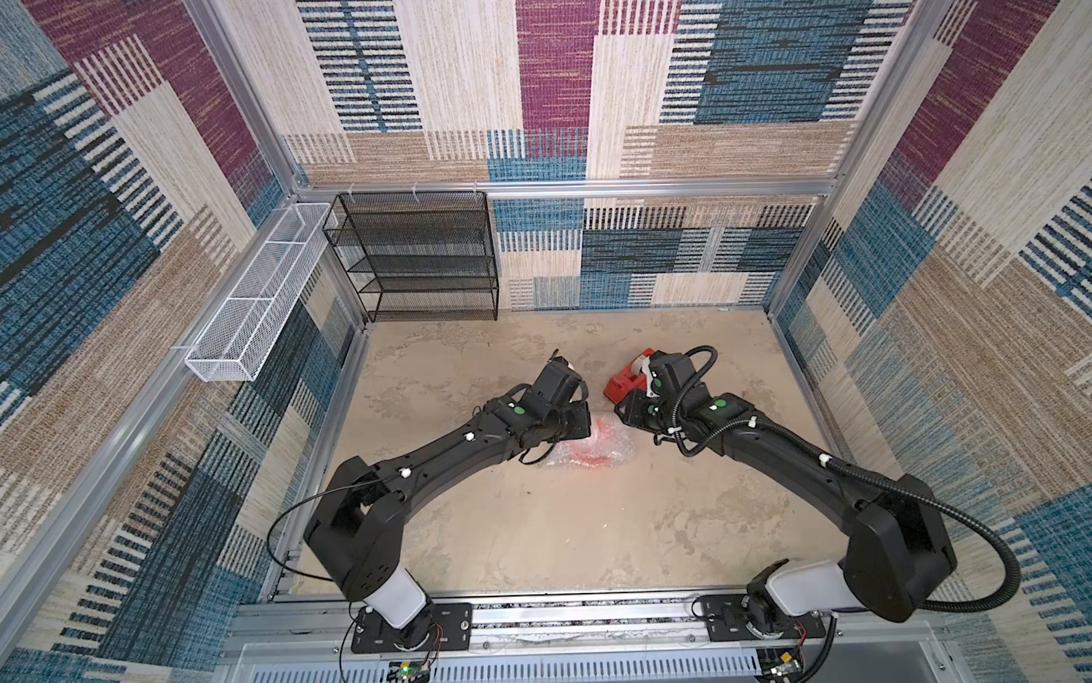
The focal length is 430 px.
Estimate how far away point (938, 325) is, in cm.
73.0
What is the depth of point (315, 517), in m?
0.469
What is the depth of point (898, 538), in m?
0.424
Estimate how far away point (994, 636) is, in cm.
66.5
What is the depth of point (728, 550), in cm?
82.9
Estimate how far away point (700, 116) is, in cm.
85.6
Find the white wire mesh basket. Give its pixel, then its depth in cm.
(239, 339), 72.1 cm
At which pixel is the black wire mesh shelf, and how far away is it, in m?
(414, 256), 1.118 m
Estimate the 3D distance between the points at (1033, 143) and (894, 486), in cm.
52.7
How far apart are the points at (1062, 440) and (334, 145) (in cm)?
127.4
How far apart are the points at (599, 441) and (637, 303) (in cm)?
50.3
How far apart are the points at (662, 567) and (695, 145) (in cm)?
85.1
